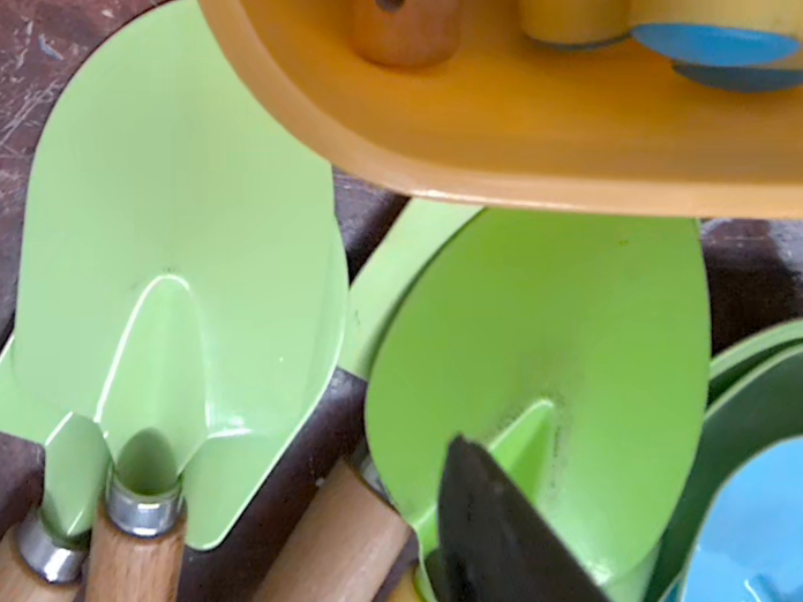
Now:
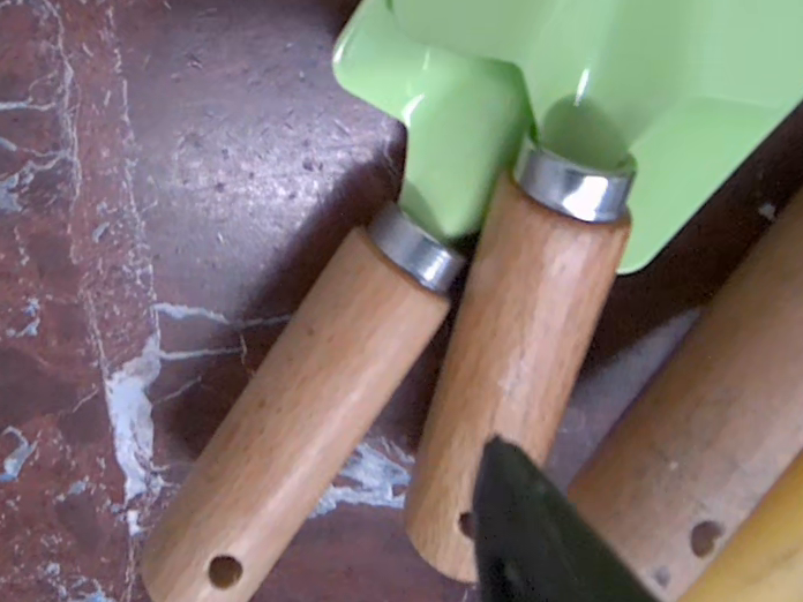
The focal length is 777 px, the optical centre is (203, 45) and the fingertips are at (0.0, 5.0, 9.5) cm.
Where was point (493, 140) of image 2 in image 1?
[95, 465]
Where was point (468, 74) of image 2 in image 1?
[76, 417]
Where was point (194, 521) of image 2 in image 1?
out of view
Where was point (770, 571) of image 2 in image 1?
out of view
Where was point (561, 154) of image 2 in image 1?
[128, 486]
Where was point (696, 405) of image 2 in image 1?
out of view
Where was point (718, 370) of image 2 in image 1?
out of view
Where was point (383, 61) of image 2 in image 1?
[13, 409]
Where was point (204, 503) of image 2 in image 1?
out of view
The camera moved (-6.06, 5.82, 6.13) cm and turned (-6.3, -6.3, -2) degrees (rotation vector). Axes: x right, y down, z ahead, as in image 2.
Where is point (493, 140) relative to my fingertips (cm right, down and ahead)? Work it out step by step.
Same point in image 1: (95, 465)
Lens distortion: small
Without the rotation = (95, 465) rotated by (6.3, 6.3, 2) degrees = (172, 355)
Parallax in x = 172 − 493 = -321 px
Pixels from centre = 172 − 203 = -31 px
Depth = (focal length × move right − pixels from centre × move ahead) / parallax = (777 × (-6.06) − (-31) × 6.13) / (-321) = (-4708.62 − (-190.03)) / (-321) = -4518.59 / (-321) = 14.1 cm
Right of the camera = (x − centre x) × depth / focal length = (493 − 203) × 14.1 / 777 = 5.3 cm
Down from the camera = (y − centre y) × depth / focal length = (140 − 45) × 14.1 / 777 = 1.7 cm
Offset = (right, down, depth) − fingertips = (5.3, 1.7, 14.1) − (0.0, 5.0, 9.5) = (5.3, -3.3, 4.6) cm
If I closed now, would that point be between the fingertips? no
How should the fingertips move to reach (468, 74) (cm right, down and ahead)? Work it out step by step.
Same point in image 1: (76, 417)
Lens distortion: small
Without the rotation = (76, 417) rotated by (6.3, 6.3, 2) degrees = (156, 310)
Parallax in x = 156 − 468 = -312 px
Pixels from centre = 156 − 203 = -47 px
Depth = (focal length × move right − pixels from centre × move ahead) / parallax = (777 × (-6.06) − (-47) × 6.13) / (-312) = (-4708.62 − (-288.11)) / (-312) = -4420.51 / (-312) = 14.2 cm
Right of the camera = (x − centre x) × depth / focal length = (468 − 203) × 14.2 / 777 = 4.8 cm
Down from the camera = (y − centre y) × depth / focal length = (74 − 45) × 14.2 / 777 = 0.5 cm
Offset = (right, down, depth) − fingertips = (4.8, 0.5, 14.2) − (0.0, 5.0, 9.5) = (4.8, -4.5, 4.7) cm
If I closed now, would that point be between the fingertips? no
